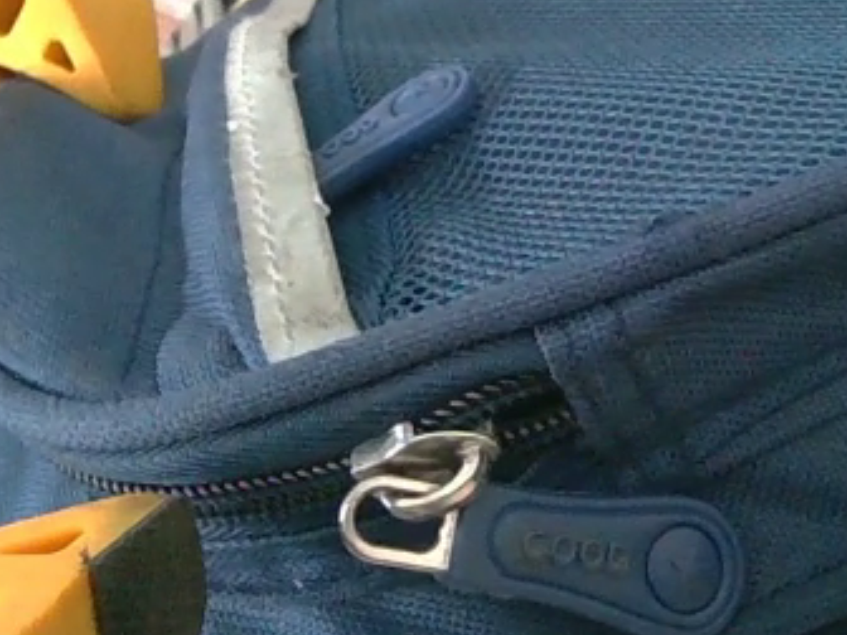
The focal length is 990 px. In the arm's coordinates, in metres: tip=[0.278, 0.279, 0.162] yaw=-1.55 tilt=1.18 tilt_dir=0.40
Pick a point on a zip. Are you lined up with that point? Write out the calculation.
Zip: pixel (422, 492)
Going straight down, the gripper lands at: (688, 588)
Offset right in the image ≈ -0.020 m
Offset up in the image ≈ 0.009 m
Image right, in the arm's axes = (cos(yaw), sin(yaw)) = (cos(-1.55), sin(-1.55)) = (0.021, -1.000)
Image up, in the arm's axes = (-sin(yaw), cos(yaw)) = (1.000, 0.021)
Move = offset right · image right + offset up · image up = -0.020 · (0.021, -1.000) + 0.009 · (1.000, 0.021) = (0.009, 0.020) m
Target = tip + move = (0.278, 0.279) + (0.009, 0.020) = (0.287, 0.299) m
Length of the move = √(0.009² + 0.020²) = 0.022 m
Lined up (within 0.02 m)? 0.022 ≥ 0.02, so no
